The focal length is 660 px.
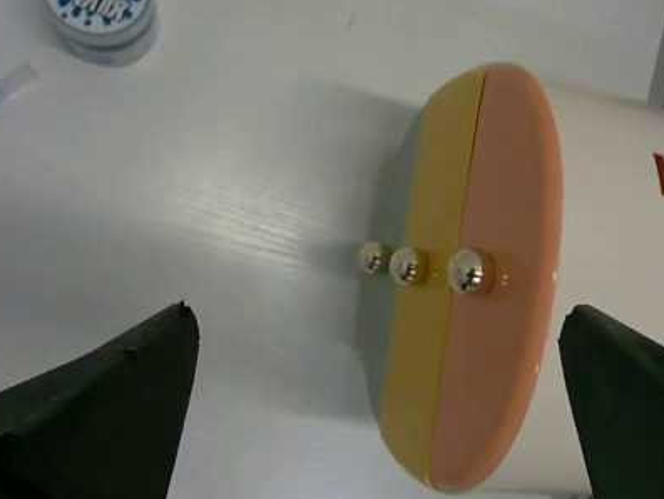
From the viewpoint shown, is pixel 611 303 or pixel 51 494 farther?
pixel 611 303

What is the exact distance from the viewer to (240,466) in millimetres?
489

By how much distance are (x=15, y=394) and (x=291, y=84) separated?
41.7 cm

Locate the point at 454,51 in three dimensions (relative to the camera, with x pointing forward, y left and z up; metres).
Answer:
(0.516, -0.098, 0.159)

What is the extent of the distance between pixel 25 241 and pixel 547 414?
0.35 m

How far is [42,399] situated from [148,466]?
0.03 metres

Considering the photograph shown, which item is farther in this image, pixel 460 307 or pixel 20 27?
pixel 20 27

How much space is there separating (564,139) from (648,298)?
0.252 feet

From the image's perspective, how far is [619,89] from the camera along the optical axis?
54.8 cm

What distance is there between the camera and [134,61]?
46.3 cm

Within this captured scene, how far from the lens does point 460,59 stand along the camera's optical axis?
51.7 cm

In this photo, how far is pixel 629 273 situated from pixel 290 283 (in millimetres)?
274

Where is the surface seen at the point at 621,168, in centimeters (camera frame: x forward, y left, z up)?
(27.7, -12.7, 3.6)

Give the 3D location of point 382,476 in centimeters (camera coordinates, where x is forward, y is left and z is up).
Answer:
(51.1, -3.9, -17.4)

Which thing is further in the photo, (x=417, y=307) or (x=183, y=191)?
(x=183, y=191)

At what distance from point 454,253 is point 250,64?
0.781 ft

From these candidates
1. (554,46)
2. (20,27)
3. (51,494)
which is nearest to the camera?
(51,494)

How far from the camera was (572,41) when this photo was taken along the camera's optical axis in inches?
21.15

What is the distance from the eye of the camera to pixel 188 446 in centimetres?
48.1

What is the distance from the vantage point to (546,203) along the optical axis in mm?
264

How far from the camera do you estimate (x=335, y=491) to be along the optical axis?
1.654 feet

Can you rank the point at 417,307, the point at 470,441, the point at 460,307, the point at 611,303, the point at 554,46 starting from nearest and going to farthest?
the point at 611,303 < the point at 470,441 < the point at 460,307 < the point at 417,307 < the point at 554,46

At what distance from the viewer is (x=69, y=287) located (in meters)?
0.46
